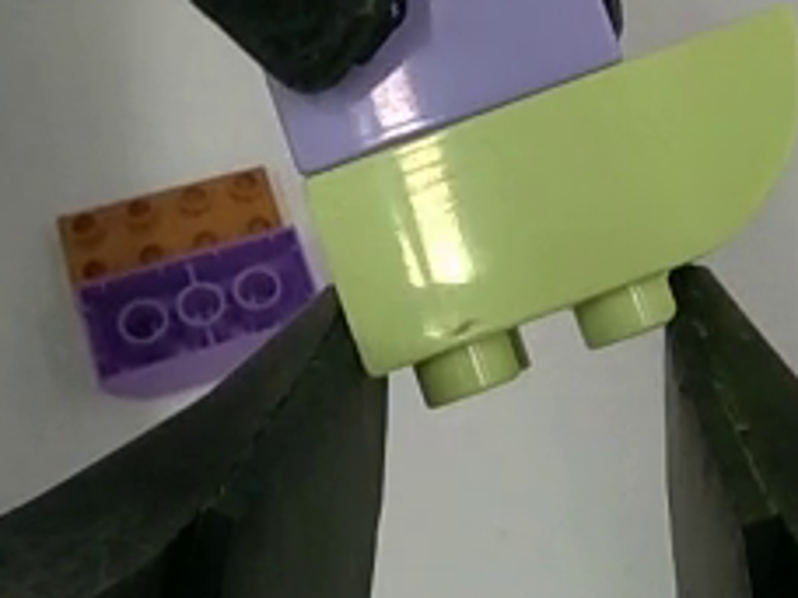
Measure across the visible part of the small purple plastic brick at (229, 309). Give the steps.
Real size ≈ 6.2 cm
Opposite edges: (93, 349), (312, 286)
Apparent size = sqrt((312 - 93)^2 + (349 - 286)^2) = 228 px
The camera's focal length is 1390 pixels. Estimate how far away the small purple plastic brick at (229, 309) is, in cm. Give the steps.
Depth = focal length * real size / apparent size = 1390 * 6.2 / 228 = 37.8 cm
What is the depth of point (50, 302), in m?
0.41
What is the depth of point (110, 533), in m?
0.08
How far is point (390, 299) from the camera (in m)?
0.13
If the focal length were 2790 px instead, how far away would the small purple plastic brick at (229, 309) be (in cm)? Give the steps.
Depth = focal length * real size / apparent size = 2790 * 6.2 / 228 = 75.9 cm
